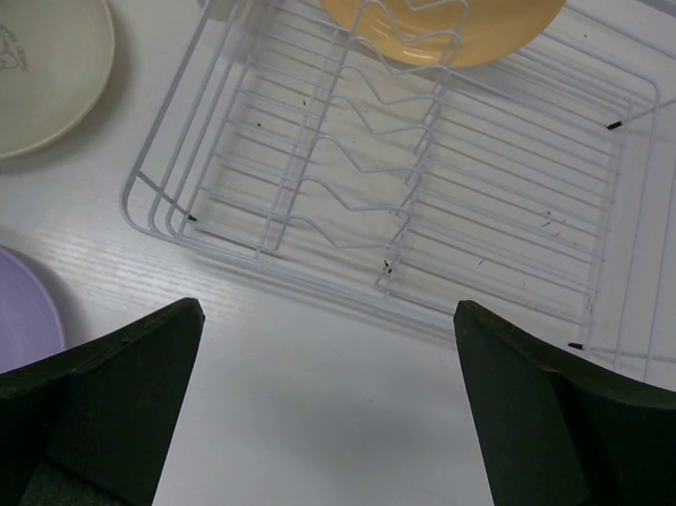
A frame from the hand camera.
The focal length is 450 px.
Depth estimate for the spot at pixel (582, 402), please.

about 6.7 cm

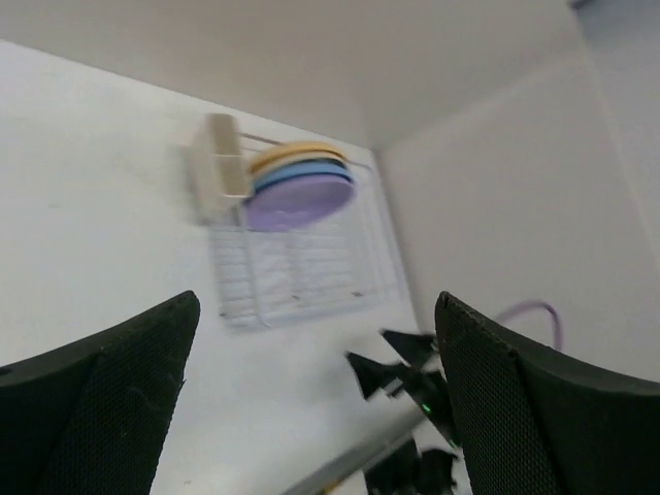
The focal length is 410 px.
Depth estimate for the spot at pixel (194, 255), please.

about 64.7 cm

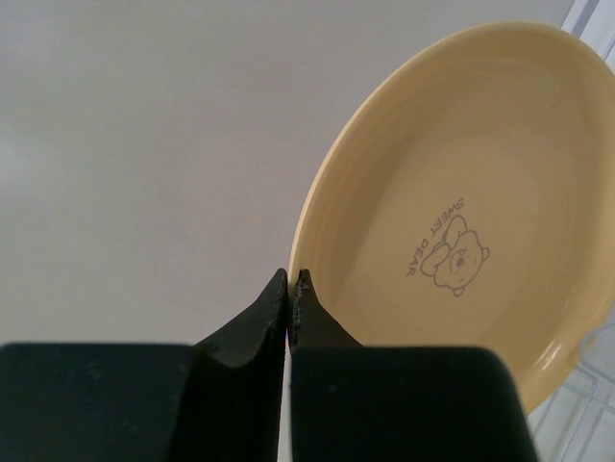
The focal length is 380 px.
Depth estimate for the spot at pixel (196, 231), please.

about 31.0 cm

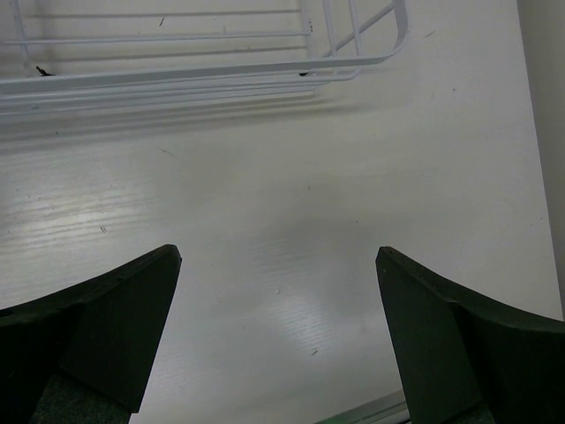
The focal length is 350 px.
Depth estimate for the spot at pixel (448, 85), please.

about 32.8 cm

